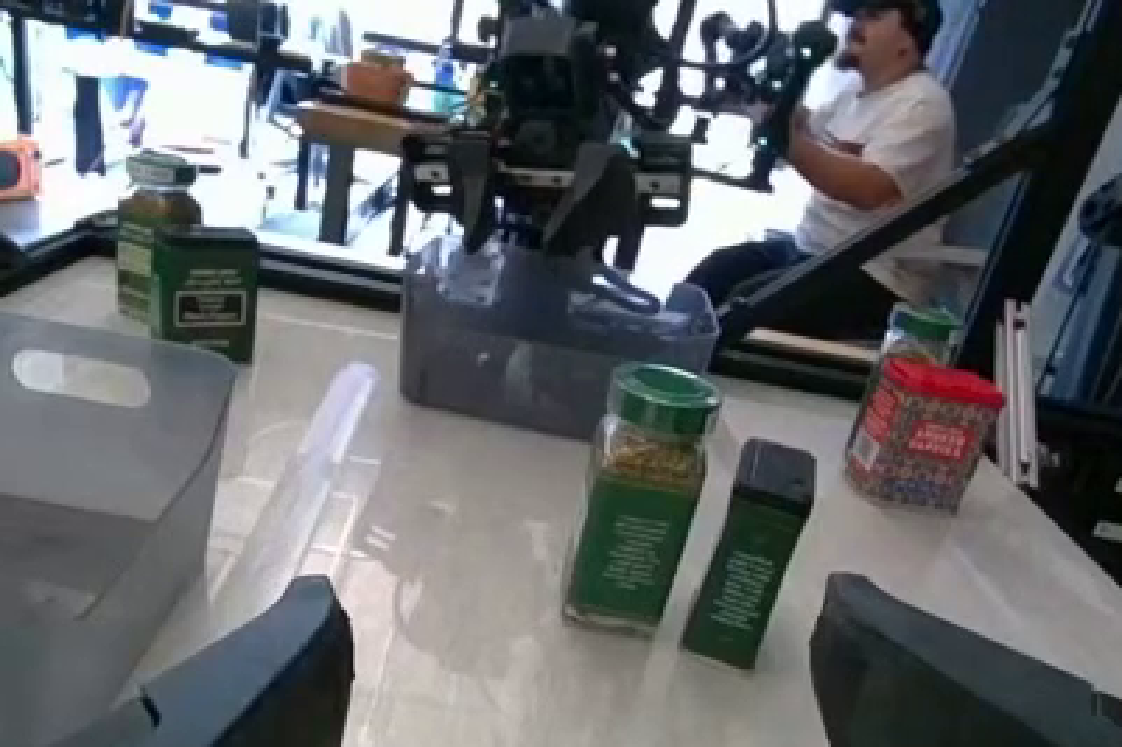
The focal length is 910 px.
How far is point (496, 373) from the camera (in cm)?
63.2
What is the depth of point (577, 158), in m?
0.53
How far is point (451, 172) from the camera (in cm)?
54.6
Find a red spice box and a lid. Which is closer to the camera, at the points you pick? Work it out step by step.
Red spice box: at (930, 404), depth ~ 62.5 cm
Lid: at (664, 398), depth ~ 37.4 cm
Depths: 37.4 < 62.5
Closer: lid
